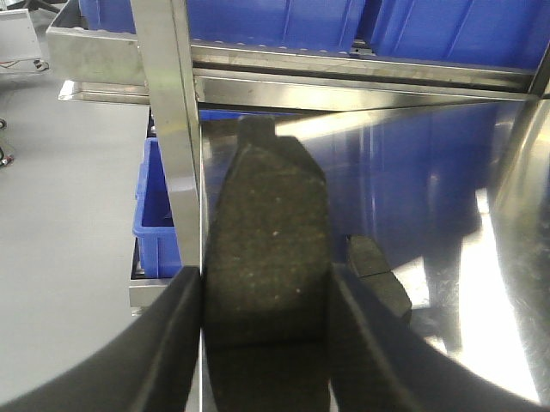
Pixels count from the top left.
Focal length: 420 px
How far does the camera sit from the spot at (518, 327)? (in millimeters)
366
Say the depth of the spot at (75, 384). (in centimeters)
6.5
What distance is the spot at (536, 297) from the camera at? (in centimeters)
39.1
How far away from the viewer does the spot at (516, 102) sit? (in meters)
0.688
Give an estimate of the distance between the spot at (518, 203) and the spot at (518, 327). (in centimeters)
17.9
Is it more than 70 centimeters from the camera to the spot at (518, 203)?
no
